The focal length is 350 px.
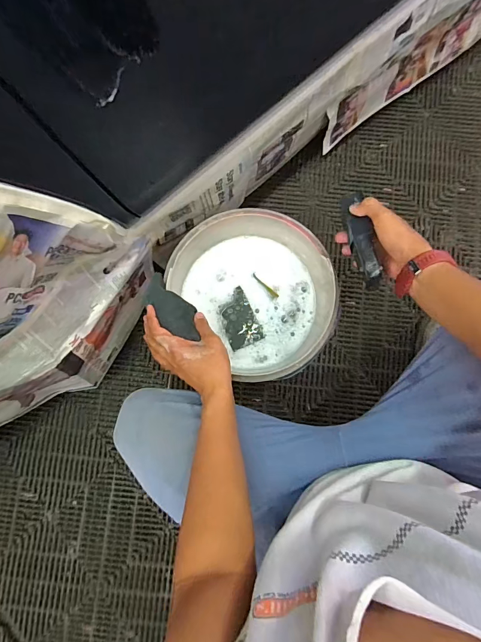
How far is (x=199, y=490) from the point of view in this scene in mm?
442

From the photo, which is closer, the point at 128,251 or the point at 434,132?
the point at 128,251

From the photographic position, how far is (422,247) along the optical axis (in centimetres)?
45.5

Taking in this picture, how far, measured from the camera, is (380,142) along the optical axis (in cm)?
96.1

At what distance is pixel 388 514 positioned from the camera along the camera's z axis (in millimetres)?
352

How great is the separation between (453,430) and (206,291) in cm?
47.1

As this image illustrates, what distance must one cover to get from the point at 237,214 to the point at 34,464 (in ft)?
2.546

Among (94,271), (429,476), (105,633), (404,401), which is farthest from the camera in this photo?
(105,633)

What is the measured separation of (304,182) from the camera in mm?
946

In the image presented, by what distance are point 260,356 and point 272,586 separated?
1.341ft

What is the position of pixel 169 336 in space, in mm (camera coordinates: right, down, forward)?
(-111, 24, 551)

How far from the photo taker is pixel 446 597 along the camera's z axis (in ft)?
0.779

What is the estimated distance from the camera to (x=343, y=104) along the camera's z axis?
2.534 ft

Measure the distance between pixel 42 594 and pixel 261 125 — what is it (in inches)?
43.67

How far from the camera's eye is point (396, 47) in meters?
0.654

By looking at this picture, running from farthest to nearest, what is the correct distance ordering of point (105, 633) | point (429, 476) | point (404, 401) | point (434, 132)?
point (434, 132)
point (105, 633)
point (404, 401)
point (429, 476)

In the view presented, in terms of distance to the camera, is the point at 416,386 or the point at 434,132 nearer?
the point at 416,386

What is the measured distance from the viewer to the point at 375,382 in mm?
895

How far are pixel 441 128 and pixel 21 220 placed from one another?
3.498ft

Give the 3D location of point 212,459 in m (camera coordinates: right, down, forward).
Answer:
(-0.037, 0.183, 0.468)

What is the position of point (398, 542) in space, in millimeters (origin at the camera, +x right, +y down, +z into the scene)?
(140, 197, 314)

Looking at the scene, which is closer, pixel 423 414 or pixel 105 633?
pixel 423 414

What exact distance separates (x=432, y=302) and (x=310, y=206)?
57.2cm
